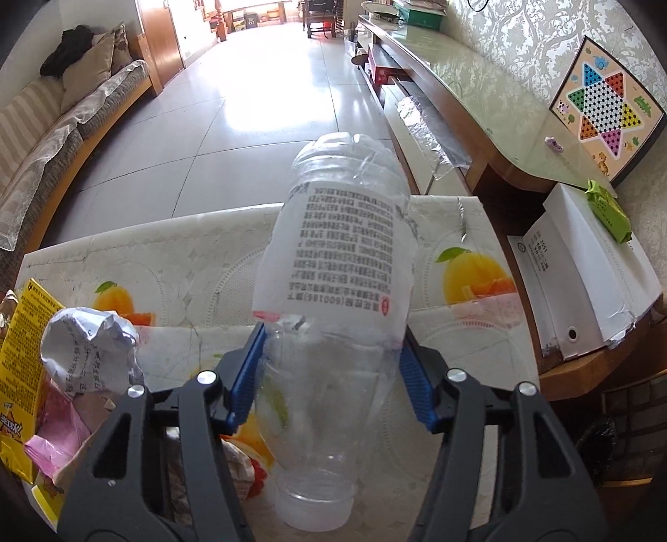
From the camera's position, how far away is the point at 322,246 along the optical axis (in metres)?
0.087

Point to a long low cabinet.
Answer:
(466, 95)

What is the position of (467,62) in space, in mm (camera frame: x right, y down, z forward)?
(423, -620, 531)

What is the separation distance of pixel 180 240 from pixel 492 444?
0.226 meters

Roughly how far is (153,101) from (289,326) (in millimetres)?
2178

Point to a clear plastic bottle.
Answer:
(345,257)

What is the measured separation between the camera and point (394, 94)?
69.4cm

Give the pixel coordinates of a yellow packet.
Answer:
(21, 354)

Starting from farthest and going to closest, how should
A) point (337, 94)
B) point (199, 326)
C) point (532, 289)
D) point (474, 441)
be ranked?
point (337, 94), point (532, 289), point (199, 326), point (474, 441)

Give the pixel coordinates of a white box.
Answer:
(584, 275)

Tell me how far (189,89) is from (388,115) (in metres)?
1.505

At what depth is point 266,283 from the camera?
8.9 cm

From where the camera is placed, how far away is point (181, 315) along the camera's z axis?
0.128 meters

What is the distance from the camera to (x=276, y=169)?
824 millimetres

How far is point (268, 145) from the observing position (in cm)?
89.4

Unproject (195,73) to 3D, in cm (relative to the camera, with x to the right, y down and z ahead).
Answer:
(-116.6, -160.6, 151.9)

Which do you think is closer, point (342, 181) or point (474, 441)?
point (474, 441)

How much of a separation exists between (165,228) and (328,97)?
1.247 meters

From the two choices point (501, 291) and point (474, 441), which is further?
point (501, 291)

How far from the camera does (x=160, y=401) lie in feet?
0.212

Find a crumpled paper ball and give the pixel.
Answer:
(89, 350)

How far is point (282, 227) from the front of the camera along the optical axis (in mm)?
95
